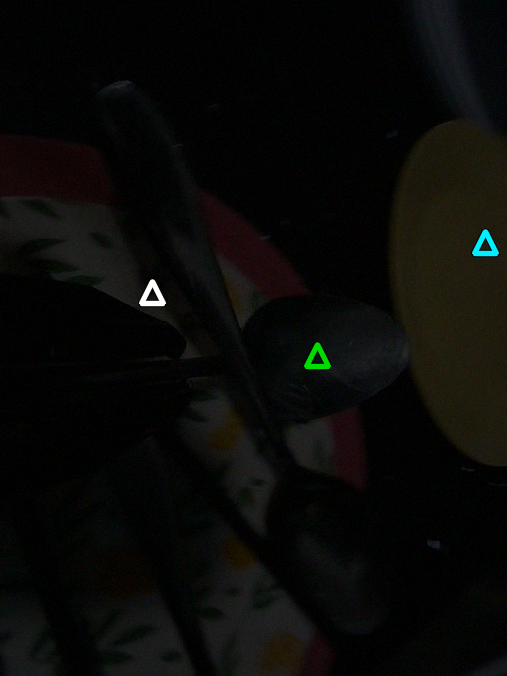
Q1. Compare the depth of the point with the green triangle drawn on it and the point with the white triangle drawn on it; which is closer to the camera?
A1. The point with the green triangle drawn on it

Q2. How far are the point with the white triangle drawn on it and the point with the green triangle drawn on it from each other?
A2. 6.2 cm

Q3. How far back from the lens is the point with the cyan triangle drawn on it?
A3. 31.1 cm

